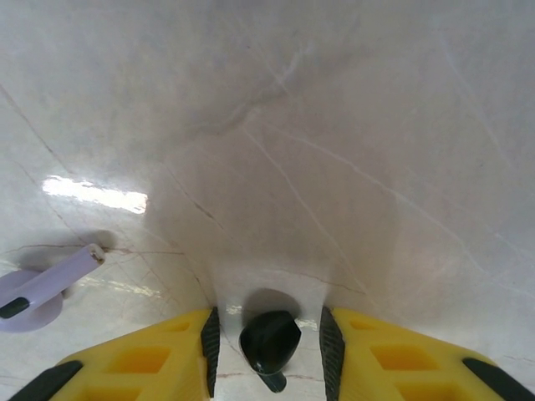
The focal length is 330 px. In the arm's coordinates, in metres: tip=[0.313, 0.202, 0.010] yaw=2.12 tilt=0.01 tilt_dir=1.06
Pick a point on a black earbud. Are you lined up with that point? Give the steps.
Black earbud: at (270, 337)
Spot straight below the gripper: (268, 325)
Gap right in the image ≈ 0.001 m
Gap up in the image ≈ 0.003 m
Image right, in the arm's axes = (cos(yaw), sin(yaw)) = (cos(2.12), sin(2.12)) = (-0.522, 0.853)
Image up, in the arm's axes = (-sin(yaw), cos(yaw)) = (-0.853, -0.522)
Move = gap right × image right + gap up × image up = 0.001 × (-0.522, 0.853) + 0.003 × (-0.853, -0.522) = (-0.003, -0.001) m
New position = tip + move = (0.313, 0.202) + (-0.003, -0.001) = (0.310, 0.201) m
Length of the move = √((-0.003)² + (-0.001)²) = 0.003 m
Lined up (within 0.02 m)? 0.003 < 0.02, so yes
